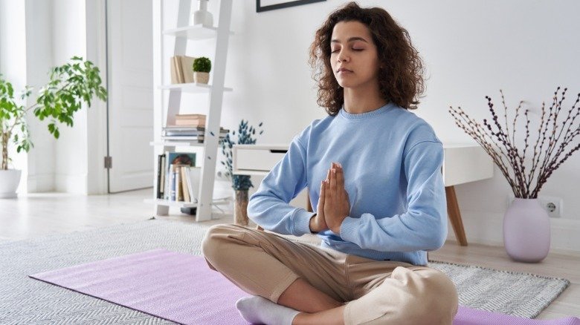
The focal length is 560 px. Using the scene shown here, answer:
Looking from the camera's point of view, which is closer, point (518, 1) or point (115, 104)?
point (518, 1)

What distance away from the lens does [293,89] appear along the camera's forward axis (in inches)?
129

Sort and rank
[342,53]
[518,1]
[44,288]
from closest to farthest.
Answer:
1. [342,53]
2. [44,288]
3. [518,1]

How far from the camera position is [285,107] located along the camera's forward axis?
3.31 m

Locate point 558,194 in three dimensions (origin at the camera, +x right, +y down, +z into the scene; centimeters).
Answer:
(120, 14, 250)

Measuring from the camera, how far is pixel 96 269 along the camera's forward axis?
6.75 ft

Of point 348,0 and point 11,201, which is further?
point 11,201

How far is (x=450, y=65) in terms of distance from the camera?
8.98 ft

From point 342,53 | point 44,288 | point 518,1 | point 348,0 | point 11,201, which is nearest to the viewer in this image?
point 342,53

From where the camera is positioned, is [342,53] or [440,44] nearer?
[342,53]

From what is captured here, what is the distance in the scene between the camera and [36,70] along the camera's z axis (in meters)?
4.68

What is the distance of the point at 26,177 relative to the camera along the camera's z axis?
4.65 meters

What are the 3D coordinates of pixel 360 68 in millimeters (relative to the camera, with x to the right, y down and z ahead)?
(168, -225, 1342)

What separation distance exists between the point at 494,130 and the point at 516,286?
36.9 inches

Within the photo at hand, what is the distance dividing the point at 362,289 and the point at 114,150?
3835 millimetres

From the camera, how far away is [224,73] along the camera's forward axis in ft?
11.0

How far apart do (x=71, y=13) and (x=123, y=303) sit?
3639 millimetres

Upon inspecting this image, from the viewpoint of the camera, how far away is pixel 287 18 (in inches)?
129

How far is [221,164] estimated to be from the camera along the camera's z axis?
12.0ft

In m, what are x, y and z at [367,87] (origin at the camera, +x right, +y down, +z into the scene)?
(0.19, -0.18, 1.39)

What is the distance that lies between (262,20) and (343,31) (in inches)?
84.5

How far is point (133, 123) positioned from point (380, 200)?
13.0ft

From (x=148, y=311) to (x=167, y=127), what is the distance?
2.02 metres
